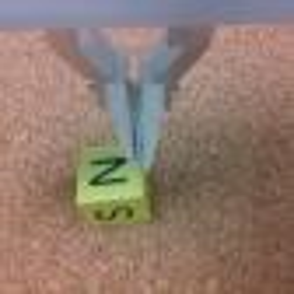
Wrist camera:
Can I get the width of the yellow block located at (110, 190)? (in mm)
about 37 mm
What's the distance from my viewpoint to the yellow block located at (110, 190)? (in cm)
about 18.9 cm
